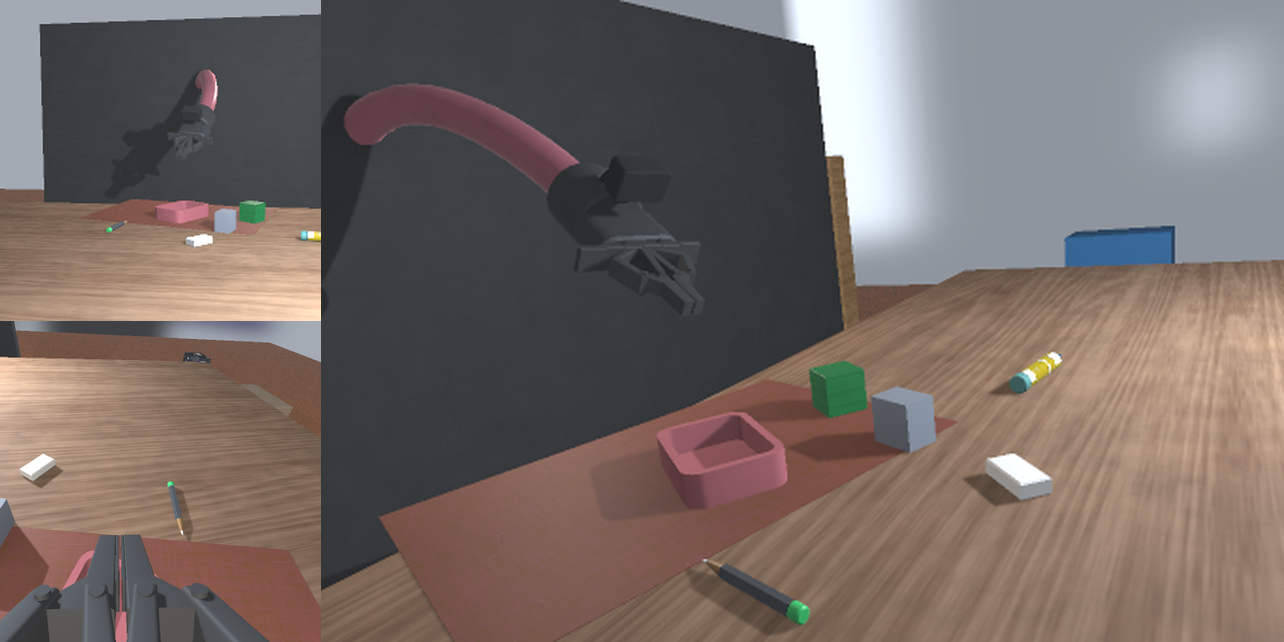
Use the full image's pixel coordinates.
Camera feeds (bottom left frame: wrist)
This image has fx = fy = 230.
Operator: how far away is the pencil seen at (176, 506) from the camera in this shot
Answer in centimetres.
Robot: ~31.1 cm
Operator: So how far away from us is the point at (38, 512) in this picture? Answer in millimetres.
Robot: ~263 mm
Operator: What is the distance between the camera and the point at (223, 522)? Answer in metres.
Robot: ~0.322 m
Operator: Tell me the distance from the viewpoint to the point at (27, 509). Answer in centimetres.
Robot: ~26.1 cm
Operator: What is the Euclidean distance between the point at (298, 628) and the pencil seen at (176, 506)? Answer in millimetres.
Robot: ~165 mm
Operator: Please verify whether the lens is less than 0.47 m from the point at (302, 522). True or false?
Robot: True
